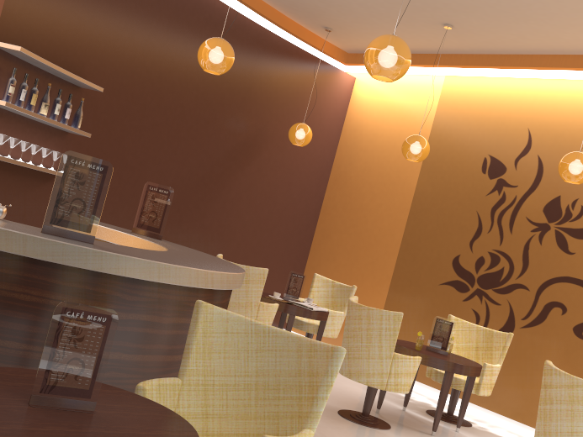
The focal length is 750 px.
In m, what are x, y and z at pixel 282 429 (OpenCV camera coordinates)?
(-0.04, 0.88, 3.11)

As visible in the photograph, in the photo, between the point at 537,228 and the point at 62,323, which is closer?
the point at 62,323

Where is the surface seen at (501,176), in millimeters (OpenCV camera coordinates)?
(2441, -493, 8665)

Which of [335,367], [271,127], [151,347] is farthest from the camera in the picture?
[271,127]

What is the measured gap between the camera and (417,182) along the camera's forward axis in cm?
948

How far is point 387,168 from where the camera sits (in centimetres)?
987

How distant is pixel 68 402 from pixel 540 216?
6837 mm

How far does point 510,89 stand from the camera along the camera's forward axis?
882 cm

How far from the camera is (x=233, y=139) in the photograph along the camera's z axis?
920 centimetres

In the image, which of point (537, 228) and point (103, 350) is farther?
point (537, 228)

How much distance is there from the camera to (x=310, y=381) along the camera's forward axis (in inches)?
121

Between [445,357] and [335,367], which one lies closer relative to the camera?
[335,367]

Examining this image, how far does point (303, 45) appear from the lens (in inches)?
391

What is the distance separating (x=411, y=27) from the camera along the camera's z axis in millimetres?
8376

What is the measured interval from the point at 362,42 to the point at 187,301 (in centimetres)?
632

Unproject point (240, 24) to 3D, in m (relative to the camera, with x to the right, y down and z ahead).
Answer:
(-0.61, -2.32, 8.93)

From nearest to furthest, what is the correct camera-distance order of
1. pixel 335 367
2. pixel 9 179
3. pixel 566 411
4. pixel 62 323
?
1. pixel 62 323
2. pixel 335 367
3. pixel 566 411
4. pixel 9 179

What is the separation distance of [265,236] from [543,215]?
3.57m

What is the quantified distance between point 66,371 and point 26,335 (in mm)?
1141

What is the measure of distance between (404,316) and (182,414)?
20.7 ft

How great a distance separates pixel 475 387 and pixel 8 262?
17.3 ft

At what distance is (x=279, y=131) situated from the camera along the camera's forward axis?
9.77 metres

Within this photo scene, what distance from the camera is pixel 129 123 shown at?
7.84 meters
